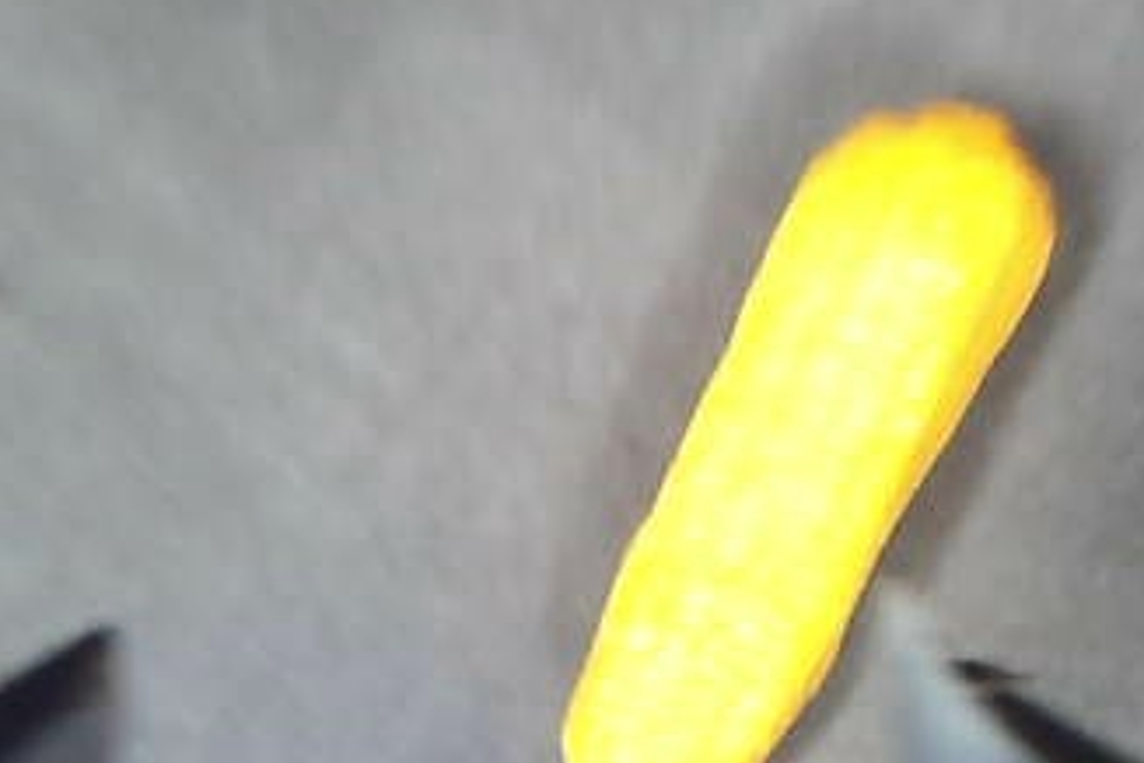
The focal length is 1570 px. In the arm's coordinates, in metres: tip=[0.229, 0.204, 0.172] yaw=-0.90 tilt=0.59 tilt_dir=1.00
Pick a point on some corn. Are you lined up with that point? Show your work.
Corn: pixel (904, 257)
Going straight down, the gripper lands at: (677, 669)
Gap right in the picture: about 0.038 m
Gap up in the picture: about 0.063 m
Picture right, in the arm's axes = (cos(yaw), sin(yaw)) = (cos(-0.90), sin(-0.90)) = (0.622, -0.783)
Picture up, in the arm's axes = (-sin(yaw), cos(yaw)) = (0.783, 0.622)
Move = gap right * picture right + gap up * picture up = 0.038 * (0.622, -0.783) + 0.063 * (0.783, 0.622) = (0.073, 0.009) m
Target = tip + move = (0.229, 0.204) + (0.073, 0.009) = (0.302, 0.213) m
Distance to move = sqrt(0.073^2 + 0.009^2) = 0.074 m
Lined up (within 0.02 m)? 0.074 >= 0.02, so no
